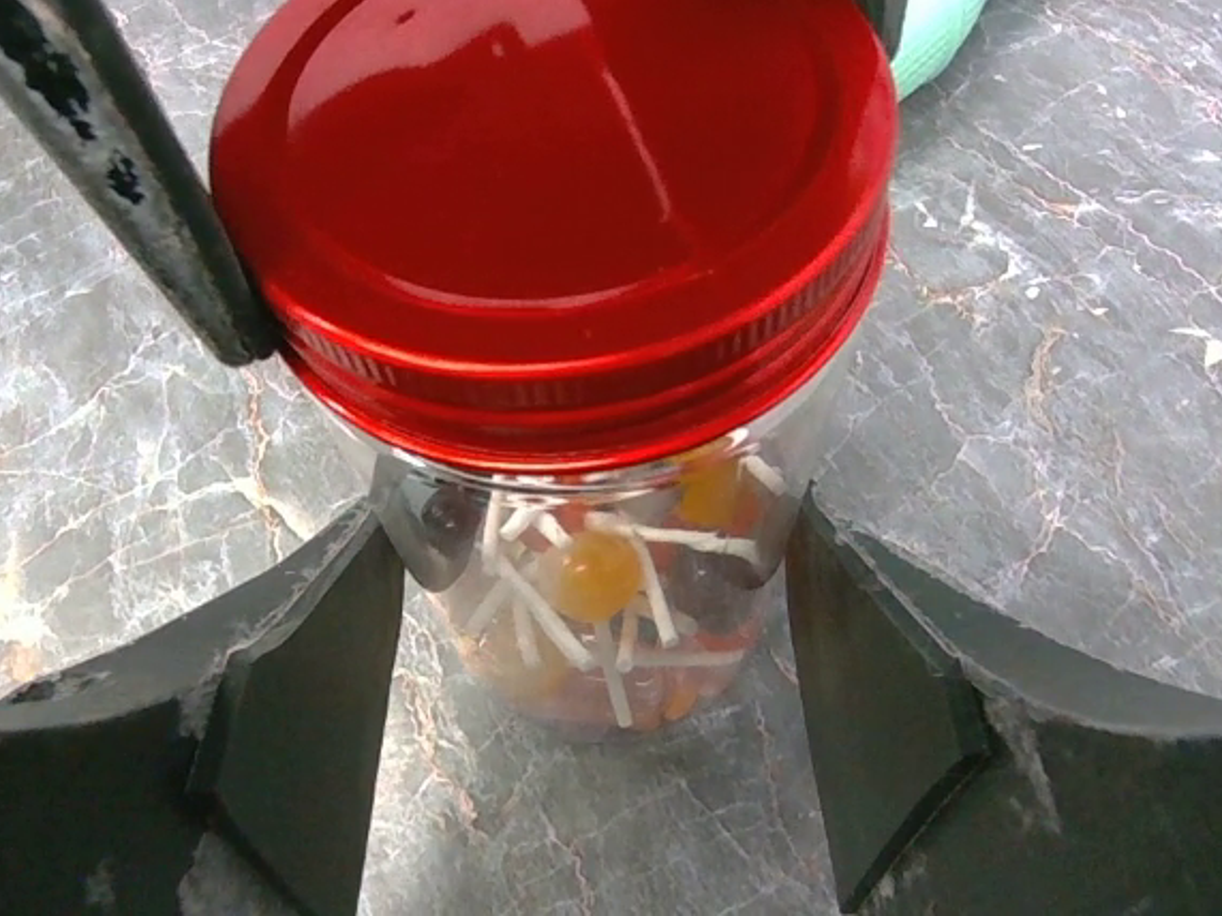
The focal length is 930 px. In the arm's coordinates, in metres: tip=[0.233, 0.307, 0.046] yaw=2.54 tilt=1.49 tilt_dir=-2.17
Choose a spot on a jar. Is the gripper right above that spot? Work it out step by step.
Jar: at (553, 146)
Spot straight below the gripper: (597, 509)
Error right in the image ≈ -0.004 m
Error up in the image ≈ -0.007 m (as if seen from straight overhead; perspective puts the point's pixel above the landing spot)
Image right, in the arm's axes = (cos(yaw), sin(yaw)) = (cos(2.54), sin(2.54)) = (-0.824, 0.566)
Image up, in the arm's axes = (-sin(yaw), cos(yaw)) = (-0.566, -0.824)
Move = error right × image right + error up × image up = -0.004 × (-0.824, 0.566) + (-0.007) × (-0.566, -0.824) = (0.007, 0.004) m
Target = tip + move = (0.233, 0.307) + (0.007, 0.004) = (0.240, 0.311) m
Length of the move = √(0.007² + 0.004²) = 0.008 m
Lined up (within 0.02 m)? 0.008 < 0.02, so yes
